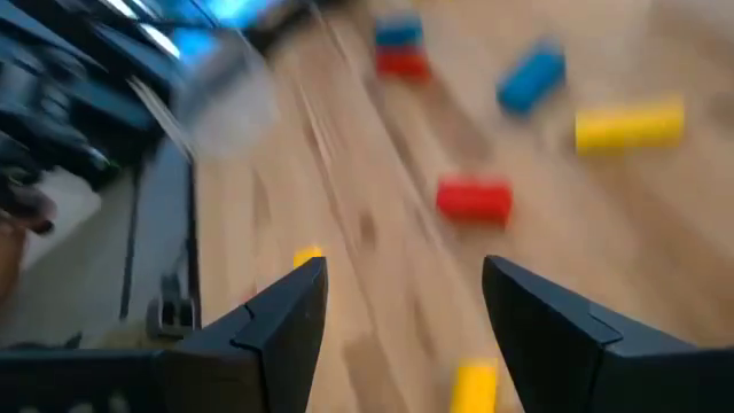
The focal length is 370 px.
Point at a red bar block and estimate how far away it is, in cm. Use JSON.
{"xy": [473, 200], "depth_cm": 31.5}
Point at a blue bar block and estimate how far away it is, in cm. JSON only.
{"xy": [531, 82], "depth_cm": 33.5}
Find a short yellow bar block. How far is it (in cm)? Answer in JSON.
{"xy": [646, 125], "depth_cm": 28.3}
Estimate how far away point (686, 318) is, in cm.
23.7
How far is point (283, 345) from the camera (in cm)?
7.0
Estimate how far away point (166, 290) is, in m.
0.453
